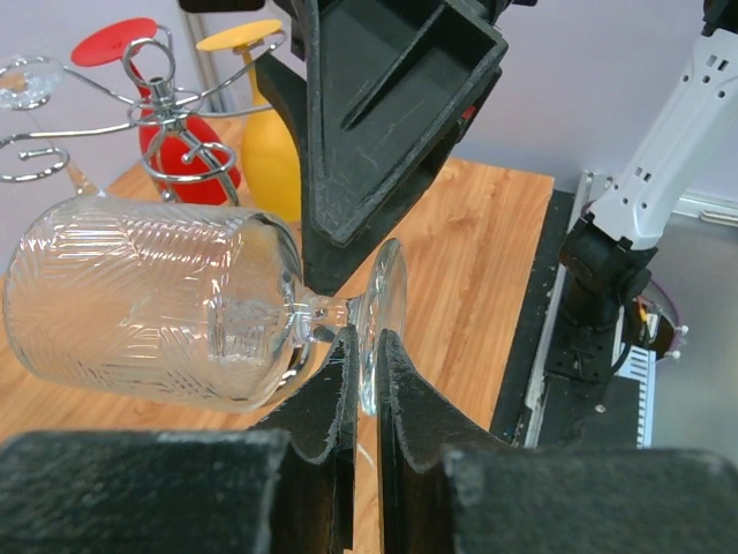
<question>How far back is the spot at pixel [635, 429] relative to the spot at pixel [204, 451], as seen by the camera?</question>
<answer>48.1 cm.</answer>
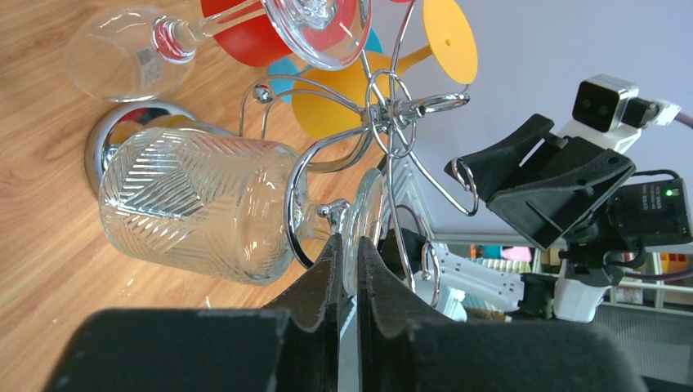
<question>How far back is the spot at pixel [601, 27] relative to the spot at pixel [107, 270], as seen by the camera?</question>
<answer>18.0 cm.</answer>
